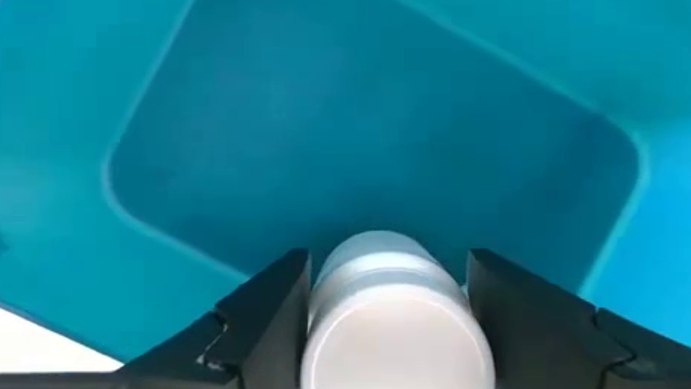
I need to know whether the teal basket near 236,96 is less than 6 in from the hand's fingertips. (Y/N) Y.
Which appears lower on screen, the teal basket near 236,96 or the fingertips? The fingertips.
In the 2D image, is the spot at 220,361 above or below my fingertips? Below.
